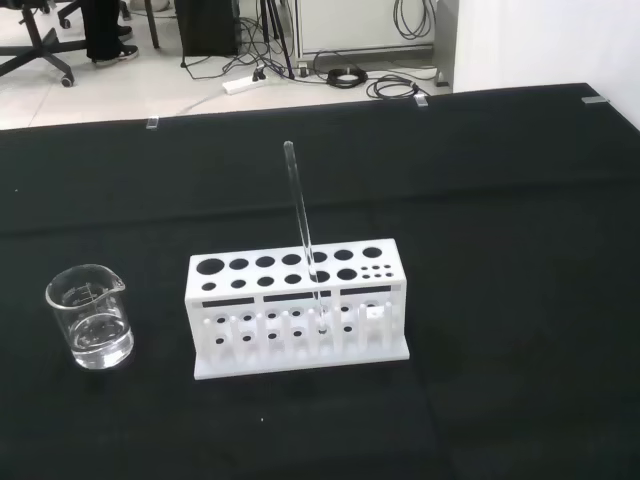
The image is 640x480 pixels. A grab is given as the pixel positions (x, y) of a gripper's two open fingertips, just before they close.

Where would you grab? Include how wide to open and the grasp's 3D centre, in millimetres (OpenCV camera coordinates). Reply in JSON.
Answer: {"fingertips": [[44, 321], [132, 289]], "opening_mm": 90, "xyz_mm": [-245, 68, 646]}

